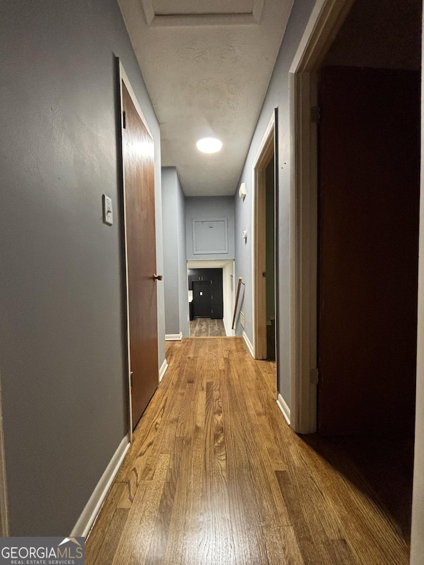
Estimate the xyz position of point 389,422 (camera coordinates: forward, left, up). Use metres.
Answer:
(1.28, -0.94, -0.74)

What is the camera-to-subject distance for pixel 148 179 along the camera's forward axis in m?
1.81

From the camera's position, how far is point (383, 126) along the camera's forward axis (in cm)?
123

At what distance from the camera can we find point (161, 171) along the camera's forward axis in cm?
339

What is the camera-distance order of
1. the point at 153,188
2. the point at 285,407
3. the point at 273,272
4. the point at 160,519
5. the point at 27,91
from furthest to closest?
the point at 273,272
the point at 153,188
the point at 285,407
the point at 160,519
the point at 27,91

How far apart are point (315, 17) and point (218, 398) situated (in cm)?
209

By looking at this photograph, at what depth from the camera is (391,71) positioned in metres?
1.22

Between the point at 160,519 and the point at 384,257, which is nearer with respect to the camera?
the point at 160,519

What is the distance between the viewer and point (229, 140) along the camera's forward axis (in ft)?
8.91

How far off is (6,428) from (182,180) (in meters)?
3.86

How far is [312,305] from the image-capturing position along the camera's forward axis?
51.3 inches

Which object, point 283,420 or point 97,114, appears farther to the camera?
point 283,420

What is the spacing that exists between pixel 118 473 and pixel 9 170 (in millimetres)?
1220

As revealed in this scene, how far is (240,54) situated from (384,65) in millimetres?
877

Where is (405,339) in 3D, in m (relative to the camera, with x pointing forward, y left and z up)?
(1.27, -1.01, -0.30)

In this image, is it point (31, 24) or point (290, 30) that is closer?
point (31, 24)

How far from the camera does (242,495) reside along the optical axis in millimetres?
953

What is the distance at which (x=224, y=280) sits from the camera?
7.52 metres

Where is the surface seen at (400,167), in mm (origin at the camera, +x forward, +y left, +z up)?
(1229, -952, 582)

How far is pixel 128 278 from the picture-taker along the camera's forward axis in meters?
1.32

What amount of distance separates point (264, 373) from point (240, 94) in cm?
236

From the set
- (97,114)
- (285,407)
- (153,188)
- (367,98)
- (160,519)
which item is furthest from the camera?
(153,188)

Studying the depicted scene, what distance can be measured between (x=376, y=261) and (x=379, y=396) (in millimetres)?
708
